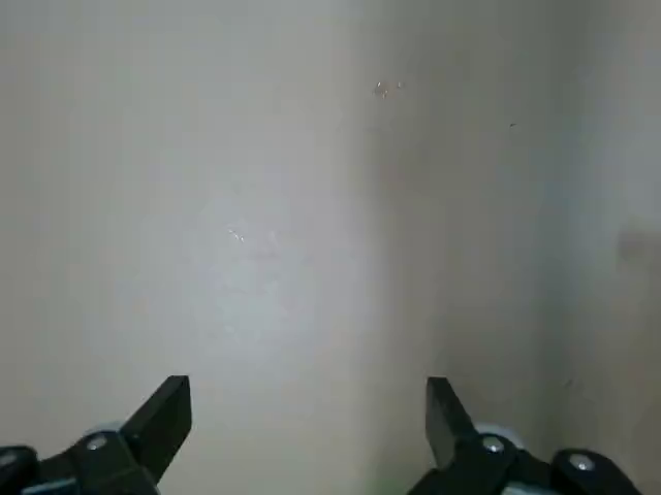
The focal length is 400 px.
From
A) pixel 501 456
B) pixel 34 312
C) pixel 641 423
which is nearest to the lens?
pixel 501 456

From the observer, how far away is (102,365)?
1.929ft

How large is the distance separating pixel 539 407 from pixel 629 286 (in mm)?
221

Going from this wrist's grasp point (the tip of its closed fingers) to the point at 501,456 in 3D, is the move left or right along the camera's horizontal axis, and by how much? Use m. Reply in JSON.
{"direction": "right", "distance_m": 0.047}

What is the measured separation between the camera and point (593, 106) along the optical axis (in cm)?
51.7

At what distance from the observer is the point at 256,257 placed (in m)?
0.556

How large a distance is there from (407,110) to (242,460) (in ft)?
1.872

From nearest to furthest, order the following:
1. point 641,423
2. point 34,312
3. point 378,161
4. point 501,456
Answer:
point 501,456 → point 378,161 → point 34,312 → point 641,423

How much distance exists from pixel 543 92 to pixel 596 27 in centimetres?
9.6

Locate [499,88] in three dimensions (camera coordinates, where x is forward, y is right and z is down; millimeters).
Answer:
(512, 215, -213)

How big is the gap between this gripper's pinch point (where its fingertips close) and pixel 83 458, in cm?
8.1

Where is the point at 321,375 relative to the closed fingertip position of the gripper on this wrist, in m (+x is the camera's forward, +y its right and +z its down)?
(0.435, -0.007, 0.131)

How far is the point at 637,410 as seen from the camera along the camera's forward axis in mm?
605

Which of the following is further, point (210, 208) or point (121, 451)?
point (210, 208)

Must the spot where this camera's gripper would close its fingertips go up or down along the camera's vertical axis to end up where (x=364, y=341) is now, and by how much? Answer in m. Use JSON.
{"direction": "down", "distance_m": 0.078}

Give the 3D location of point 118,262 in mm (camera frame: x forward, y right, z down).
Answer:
(556, -299, 13)

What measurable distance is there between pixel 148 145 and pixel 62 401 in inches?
16.10

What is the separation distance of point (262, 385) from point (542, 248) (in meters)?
0.447

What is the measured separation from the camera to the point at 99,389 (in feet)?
1.955

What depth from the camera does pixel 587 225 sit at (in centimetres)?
54.8

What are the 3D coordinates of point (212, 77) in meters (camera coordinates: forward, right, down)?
(0.508, -0.153, -0.224)

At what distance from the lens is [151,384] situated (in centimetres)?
59.4

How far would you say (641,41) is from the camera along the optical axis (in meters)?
0.502

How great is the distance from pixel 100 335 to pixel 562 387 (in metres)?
0.688

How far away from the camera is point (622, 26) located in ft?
1.634

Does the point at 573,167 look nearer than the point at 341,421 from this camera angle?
Yes
